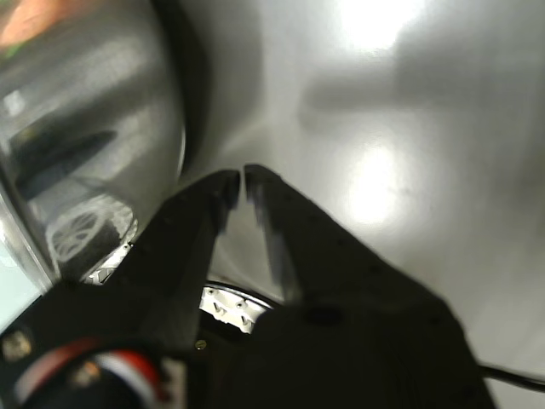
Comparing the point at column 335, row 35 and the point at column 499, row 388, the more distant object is the point at column 499, row 388.
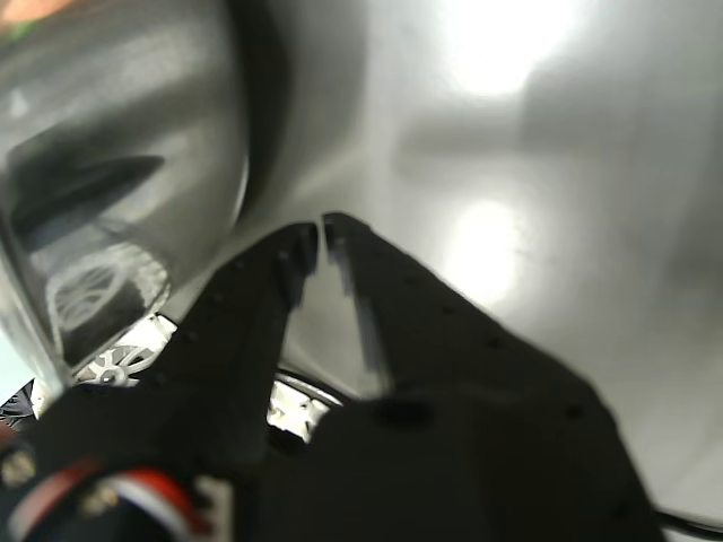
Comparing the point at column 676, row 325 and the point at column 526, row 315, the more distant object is the point at column 526, row 315.
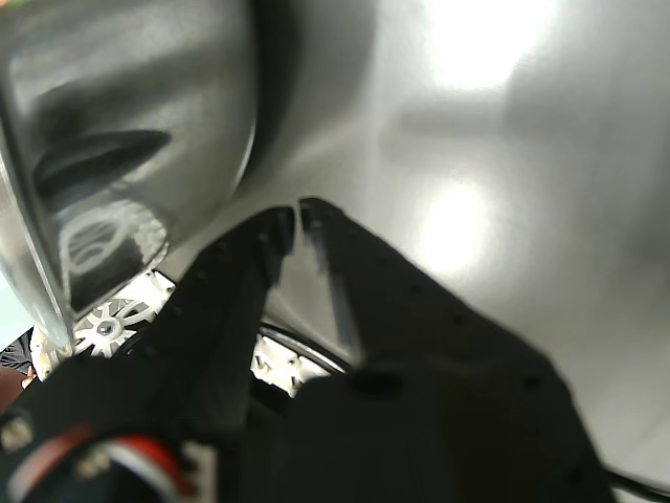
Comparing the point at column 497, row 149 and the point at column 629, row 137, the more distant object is the point at column 497, row 149.
